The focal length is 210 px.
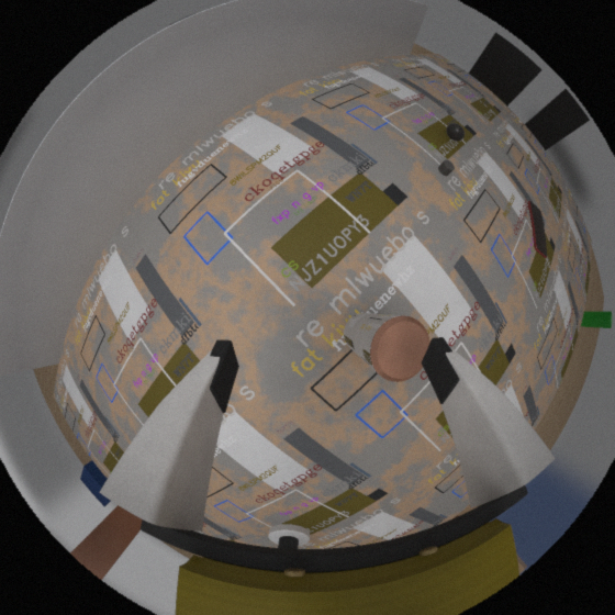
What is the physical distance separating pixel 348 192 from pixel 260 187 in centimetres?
13.4

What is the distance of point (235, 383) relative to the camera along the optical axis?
28.3 centimetres

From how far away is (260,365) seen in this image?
0.283 m

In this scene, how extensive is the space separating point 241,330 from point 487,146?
0.696m

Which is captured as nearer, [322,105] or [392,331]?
[392,331]

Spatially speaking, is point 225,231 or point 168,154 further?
point 168,154

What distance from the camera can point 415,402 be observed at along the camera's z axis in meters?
0.281

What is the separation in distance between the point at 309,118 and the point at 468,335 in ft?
1.571

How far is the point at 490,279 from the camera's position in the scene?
0.281 metres

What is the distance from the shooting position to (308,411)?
282mm

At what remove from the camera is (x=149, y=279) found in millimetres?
285

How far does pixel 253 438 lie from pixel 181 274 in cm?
27.9

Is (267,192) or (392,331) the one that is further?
(267,192)

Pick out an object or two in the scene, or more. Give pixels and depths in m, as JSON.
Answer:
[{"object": "phone", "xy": [535, 235], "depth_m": 0.273}, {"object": "can", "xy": [388, 344], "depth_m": 0.148}, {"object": "ball", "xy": [455, 132], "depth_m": 0.253}, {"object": "cylinder", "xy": [446, 167], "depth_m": 0.261}]

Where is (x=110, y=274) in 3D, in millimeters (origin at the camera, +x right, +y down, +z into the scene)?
(-386, -66, 286)

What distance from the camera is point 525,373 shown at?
0.915ft

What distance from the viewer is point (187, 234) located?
285mm

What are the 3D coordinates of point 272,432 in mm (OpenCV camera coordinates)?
(-52, 189, 282)
